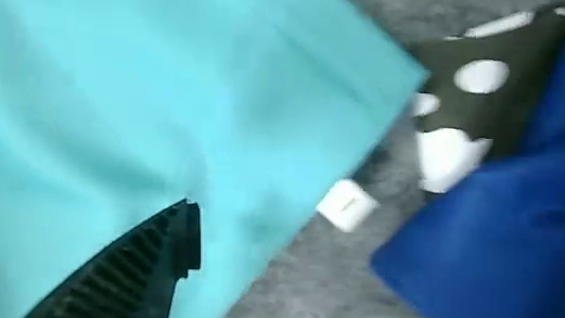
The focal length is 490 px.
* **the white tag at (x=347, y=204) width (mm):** 16
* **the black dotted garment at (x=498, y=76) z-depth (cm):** 13.5
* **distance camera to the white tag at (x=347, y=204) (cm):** 17.0
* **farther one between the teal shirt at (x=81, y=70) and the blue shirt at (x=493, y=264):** teal shirt
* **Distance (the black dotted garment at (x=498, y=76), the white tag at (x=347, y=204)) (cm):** 6.2
